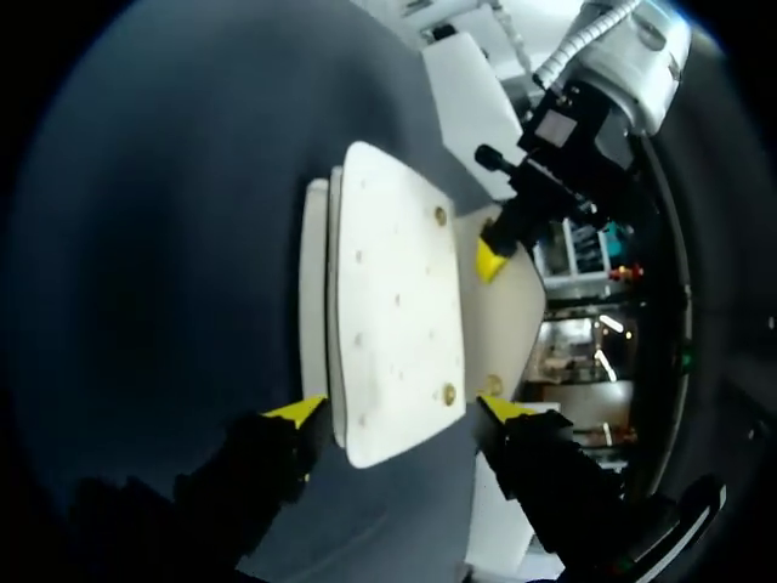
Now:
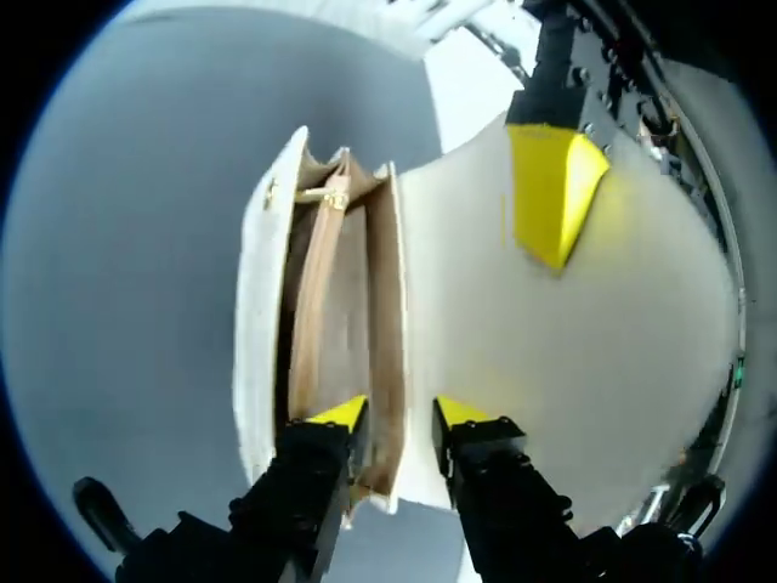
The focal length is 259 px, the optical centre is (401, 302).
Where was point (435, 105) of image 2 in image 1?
[434, 97]
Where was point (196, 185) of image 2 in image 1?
[239, 119]
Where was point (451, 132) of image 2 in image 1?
[452, 126]
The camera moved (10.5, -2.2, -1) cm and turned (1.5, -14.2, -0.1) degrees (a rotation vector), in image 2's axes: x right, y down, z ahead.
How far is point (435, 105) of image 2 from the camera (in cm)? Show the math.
Match in image 1: (434, 97)
Lens distortion: too large to triangulate
Depth by eye ≈ 40.9 cm
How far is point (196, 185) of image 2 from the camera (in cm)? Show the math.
Match in image 1: (239, 119)
Lens distortion: too large to triangulate
Depth by eye ≈ 16.2 cm
